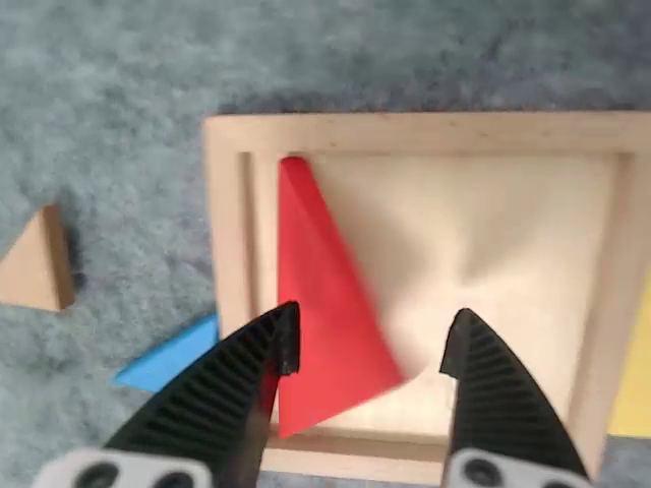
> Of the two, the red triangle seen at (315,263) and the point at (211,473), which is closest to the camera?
The point at (211,473)
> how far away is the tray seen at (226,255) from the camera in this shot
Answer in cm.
Approximately 14.0 centimetres
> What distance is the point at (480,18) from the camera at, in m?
Approximately 0.121 metres
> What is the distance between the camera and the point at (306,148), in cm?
Approximately 12.8 centimetres
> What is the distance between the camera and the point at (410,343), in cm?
Approximately 15.0 centimetres
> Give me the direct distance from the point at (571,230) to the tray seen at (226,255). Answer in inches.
Approximately 4.0 inches
